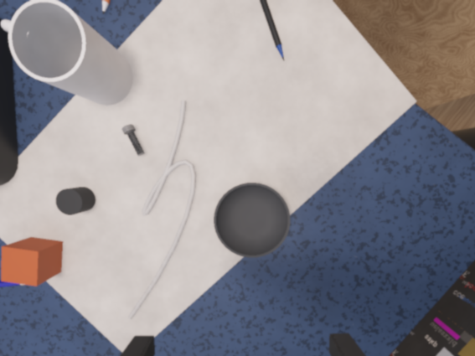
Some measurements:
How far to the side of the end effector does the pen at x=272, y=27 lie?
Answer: Approximately 1.5 inches right.
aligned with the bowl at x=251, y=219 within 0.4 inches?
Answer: no
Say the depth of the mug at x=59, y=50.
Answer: I'd say 11.8 inches.
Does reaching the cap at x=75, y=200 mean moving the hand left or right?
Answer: Left, no doubt.
